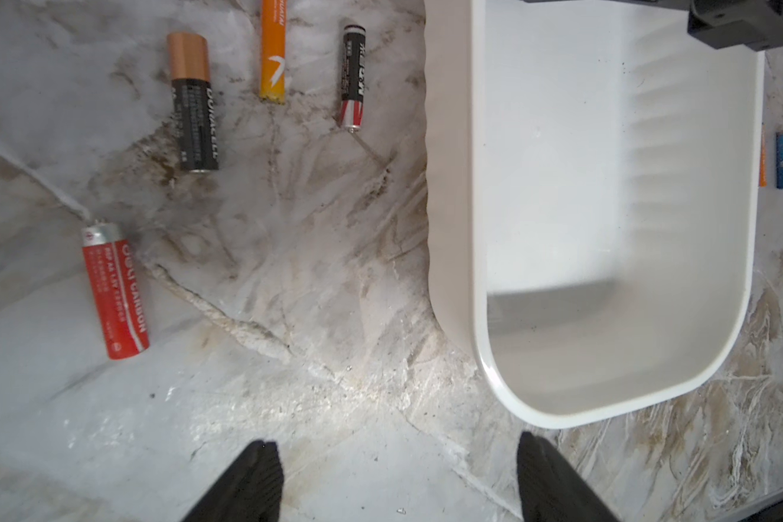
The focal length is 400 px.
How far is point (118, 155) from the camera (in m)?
0.15
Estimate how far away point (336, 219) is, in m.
0.19
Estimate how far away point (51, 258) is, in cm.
14.8
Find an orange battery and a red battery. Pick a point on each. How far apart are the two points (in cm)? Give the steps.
Orange battery: pixel (274, 1), depth ≈ 16.3 cm
Red battery: pixel (109, 259), depth ≈ 14.6 cm
Difference across the image ≈ 11.2 cm
Depth difference = 16.3 − 14.6 = 1.7 cm
Straight-line distance = √(difference across the image² + depth difference²) = √(11.2² + 1.7²) = 11.3 cm
